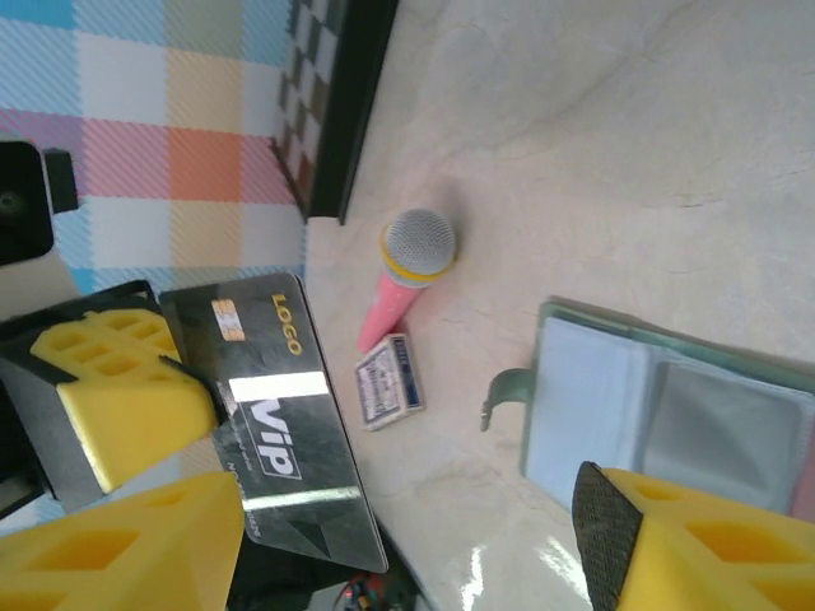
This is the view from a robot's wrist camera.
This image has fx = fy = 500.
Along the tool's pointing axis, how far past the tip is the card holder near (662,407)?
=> Something like 9.9 cm.
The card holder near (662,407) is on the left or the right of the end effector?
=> Right, that's it.
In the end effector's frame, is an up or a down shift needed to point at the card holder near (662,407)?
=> Move the gripper down.
